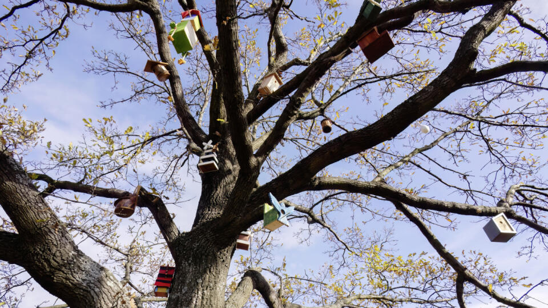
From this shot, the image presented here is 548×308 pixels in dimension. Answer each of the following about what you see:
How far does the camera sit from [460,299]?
3863mm

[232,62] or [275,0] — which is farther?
[275,0]

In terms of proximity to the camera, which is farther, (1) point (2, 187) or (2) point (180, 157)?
(2) point (180, 157)

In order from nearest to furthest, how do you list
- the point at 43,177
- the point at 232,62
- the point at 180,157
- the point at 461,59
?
the point at 232,62 < the point at 461,59 < the point at 43,177 < the point at 180,157

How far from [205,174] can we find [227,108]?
1746mm

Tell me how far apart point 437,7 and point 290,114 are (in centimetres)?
161

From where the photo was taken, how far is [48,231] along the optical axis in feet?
9.64

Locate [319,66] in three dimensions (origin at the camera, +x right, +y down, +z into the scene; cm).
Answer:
(41, -80, 290)

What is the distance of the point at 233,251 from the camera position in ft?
11.8

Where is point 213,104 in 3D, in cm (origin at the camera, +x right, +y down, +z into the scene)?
(-86, -71, 455)

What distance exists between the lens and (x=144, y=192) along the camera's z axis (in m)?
3.68

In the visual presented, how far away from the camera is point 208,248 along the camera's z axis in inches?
130

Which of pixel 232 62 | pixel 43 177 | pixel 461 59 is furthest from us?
pixel 43 177

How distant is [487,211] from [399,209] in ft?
2.88

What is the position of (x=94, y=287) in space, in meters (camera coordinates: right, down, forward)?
(-1.61, 1.20, 2.86)

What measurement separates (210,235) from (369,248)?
3.67 metres

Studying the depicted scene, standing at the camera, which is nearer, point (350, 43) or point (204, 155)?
point (350, 43)

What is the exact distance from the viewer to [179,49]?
319cm

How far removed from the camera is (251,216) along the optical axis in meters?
3.12

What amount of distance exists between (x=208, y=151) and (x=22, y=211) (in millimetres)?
1884

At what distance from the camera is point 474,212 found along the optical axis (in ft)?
11.1

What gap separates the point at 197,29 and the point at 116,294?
2.74 metres

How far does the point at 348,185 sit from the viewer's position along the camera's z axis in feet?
11.4
